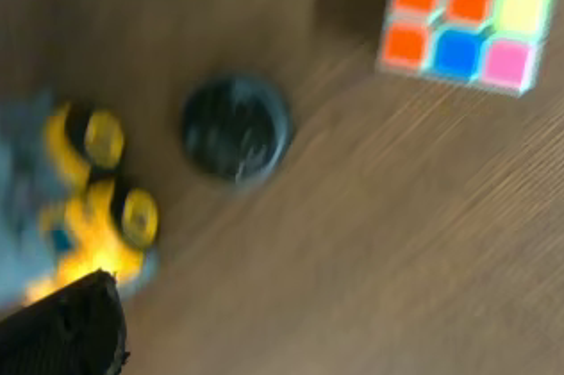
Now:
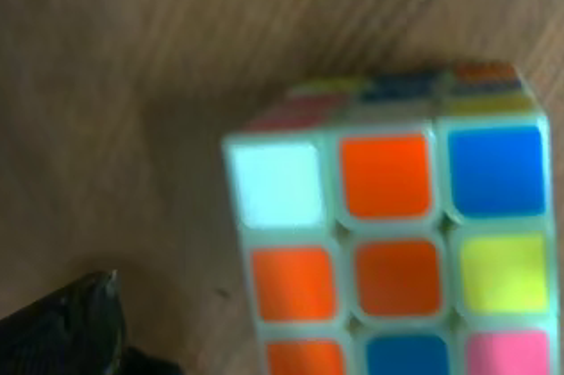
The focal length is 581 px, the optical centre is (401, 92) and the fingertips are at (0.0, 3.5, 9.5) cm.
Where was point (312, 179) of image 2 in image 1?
out of view
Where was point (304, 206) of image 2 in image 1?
out of view
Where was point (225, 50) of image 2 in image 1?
out of view
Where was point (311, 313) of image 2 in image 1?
[422, 8]
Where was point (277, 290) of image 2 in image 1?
out of view
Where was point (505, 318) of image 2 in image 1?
[513, 34]
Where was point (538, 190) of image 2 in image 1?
out of view
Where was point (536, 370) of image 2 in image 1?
[519, 66]
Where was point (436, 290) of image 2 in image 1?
[484, 10]
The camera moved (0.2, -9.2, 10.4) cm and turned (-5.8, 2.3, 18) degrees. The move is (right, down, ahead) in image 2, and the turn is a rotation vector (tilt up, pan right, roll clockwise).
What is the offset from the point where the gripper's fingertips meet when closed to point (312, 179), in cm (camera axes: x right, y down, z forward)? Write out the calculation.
Same point in image 1: out of view, so can't triangulate
Estimated depth ≈ 10.2 cm
Right of the camera = (x - centre x) · depth / focal length = (312 - 401) · 10.2 / 581 = -1.6 cm
Down from the camera = (y - centre y) · depth / focal length = (179 - 92) · 10.2 / 581 = 1.5 cm
From the fingertips = (right, down, depth) - fingertips = (-1.6, 1.5, 10.2) - (0.0, 3.5, 9.5) = (-1.6, -2.0, 0.7) cm
Between the fingers? maybe
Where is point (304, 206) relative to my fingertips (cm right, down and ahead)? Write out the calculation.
Same point in image 1: out of view, so can't triangulate
Estimated depth ≈ 10.3 cm
Right of the camera = (x - centre x) · depth / focal length = (304 - 401) · 10.3 / 581 = -1.7 cm
Down from the camera = (y - centre y) · depth / focal length = (206 - 92) · 10.3 / 581 = 2.0 cm
From the fingertips = (right, down, depth) - fingertips = (-1.7, 2.0, 10.3) - (0.0, 3.5, 9.5) = (-1.7, -1.5, 0.8) cm
Between the fingers? maybe
